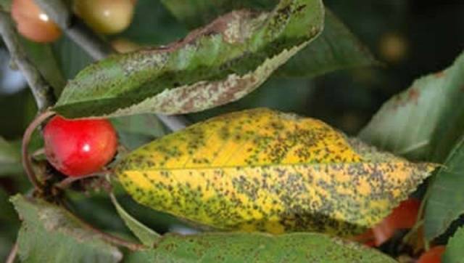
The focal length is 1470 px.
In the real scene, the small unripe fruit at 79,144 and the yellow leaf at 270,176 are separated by 0.052 meters, point to point.
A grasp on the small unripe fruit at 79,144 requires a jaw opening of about 0.019 meters.
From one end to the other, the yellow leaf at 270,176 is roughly 0.079 meters.
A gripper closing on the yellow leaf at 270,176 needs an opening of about 0.031 meters.
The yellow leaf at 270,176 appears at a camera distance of 0.382 meters.
